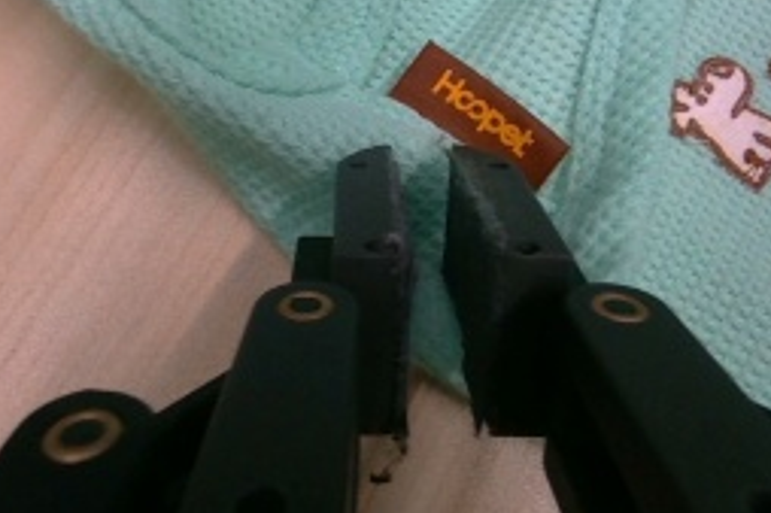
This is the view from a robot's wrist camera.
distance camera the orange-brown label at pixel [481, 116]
Close to 9.6 cm.
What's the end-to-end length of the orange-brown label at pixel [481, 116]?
It measures roughly 2.6 cm.
